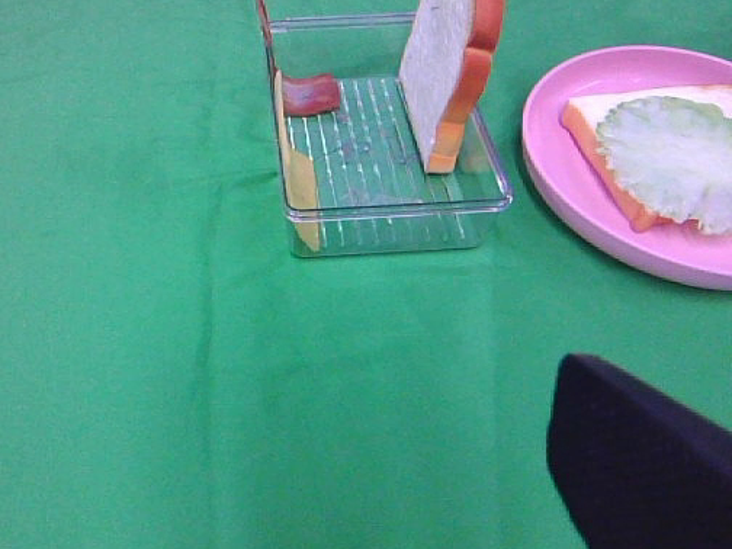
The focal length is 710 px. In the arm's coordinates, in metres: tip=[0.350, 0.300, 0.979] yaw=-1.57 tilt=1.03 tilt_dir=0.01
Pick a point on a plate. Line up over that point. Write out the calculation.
Plate: pixel (684, 256)
Where the gripper would land: below the picture
Offset right in the picture ≈ 0.257 m
Offset up in the picture ≈ 0.205 m
Picture right, in the arm's axes = (cos(yaw), sin(yaw)) = (cos(-1.57), sin(-1.57)) = (0.001, -1.000)
Picture up, in the arm's axes = (-sin(yaw), cos(yaw)) = (1.000, 0.001)
Move = offset right · picture right + offset up · picture up = 0.257 · (0.001, -1.000) + 0.205 · (1.000, 0.001) = (0.205, -0.257) m
Target = tip + move = (0.350, 0.300) + (0.205, -0.257) = (0.555, 0.043) m
Length of the move = √(0.205² + (-0.257)²) = 0.329 m
Lined up before moving (within 0.02 m)? 0.329 ≥ 0.02, so no
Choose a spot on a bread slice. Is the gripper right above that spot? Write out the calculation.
Bread slice: pixel (449, 50)
Where the gripper would land: below the picture
Offset right in the picture ≈ 0.115 m
Offset up in the picture ≈ 0.306 m
Picture right, in the arm's axes = (cos(yaw), sin(yaw)) = (cos(-1.57), sin(-1.57)) = (0.001, -1.000)
Picture up, in the arm's axes = (-sin(yaw), cos(yaw)) = (1.000, 0.001)
Move = offset right · picture right + offset up · picture up = 0.115 · (0.001, -1.000) + 0.306 · (1.000, 0.001) = (0.306, -0.115) m
Target = tip + move = (0.350, 0.300) + (0.306, -0.115) = (0.656, 0.185) m
Length of the move = √(0.306² + (-0.115)²) = 0.327 m
Lined up (within 0.02 m)? 0.327 ≥ 0.02, so no
